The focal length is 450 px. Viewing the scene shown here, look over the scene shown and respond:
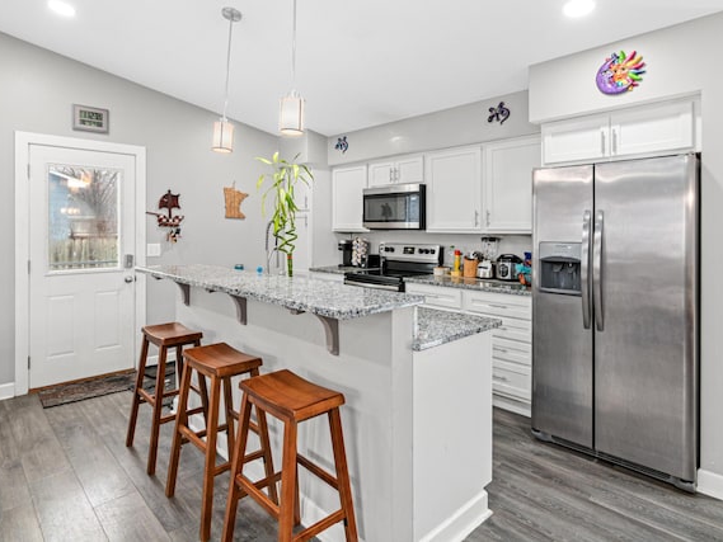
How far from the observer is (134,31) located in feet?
10.9

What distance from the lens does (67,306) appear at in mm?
3932

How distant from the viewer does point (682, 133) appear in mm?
2512

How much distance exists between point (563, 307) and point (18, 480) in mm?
3233

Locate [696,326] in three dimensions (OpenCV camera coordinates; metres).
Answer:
(1.73, 0.29, 2.39)

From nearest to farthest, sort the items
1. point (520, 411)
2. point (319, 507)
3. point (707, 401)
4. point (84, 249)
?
point (319, 507)
point (707, 401)
point (520, 411)
point (84, 249)

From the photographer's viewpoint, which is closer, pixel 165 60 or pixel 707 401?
pixel 707 401

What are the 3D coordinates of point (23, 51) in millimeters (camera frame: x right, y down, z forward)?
(-2760, -1794, 3616)

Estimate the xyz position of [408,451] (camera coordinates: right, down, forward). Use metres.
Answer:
(0.18, 0.68, 1.72)

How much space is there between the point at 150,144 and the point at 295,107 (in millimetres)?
2782

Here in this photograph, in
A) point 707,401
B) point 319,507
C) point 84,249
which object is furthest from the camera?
point 84,249

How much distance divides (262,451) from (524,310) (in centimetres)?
206

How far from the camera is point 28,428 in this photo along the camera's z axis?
3052 millimetres

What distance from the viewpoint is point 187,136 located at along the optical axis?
4.59m

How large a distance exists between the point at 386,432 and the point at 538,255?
1695 mm

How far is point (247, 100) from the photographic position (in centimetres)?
439

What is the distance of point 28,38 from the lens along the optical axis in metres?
3.58

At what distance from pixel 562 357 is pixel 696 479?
0.86 meters

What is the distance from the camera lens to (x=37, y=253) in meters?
3.75

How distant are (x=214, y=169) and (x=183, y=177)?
350 mm

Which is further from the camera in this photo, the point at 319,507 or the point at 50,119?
the point at 50,119

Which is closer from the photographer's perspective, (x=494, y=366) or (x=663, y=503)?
(x=663, y=503)

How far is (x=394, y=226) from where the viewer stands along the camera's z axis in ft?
14.8
